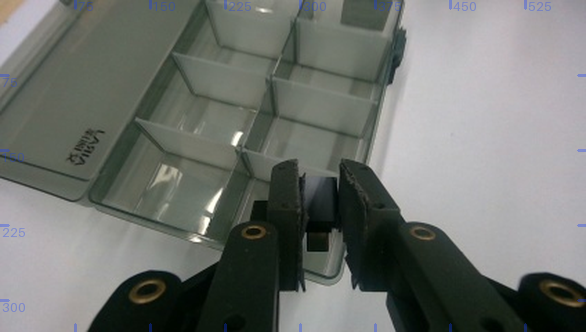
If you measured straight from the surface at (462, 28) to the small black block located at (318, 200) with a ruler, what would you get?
23.8 centimetres
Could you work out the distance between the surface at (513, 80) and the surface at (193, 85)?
23.6 centimetres
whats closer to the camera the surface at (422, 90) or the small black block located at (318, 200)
the small black block located at (318, 200)
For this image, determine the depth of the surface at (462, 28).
24.6 centimetres
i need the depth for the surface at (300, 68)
22.8 centimetres
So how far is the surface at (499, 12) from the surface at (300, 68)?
18.0 centimetres
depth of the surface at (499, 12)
25.2 centimetres
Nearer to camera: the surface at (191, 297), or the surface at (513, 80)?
the surface at (191, 297)
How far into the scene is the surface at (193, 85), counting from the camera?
20.6 centimetres
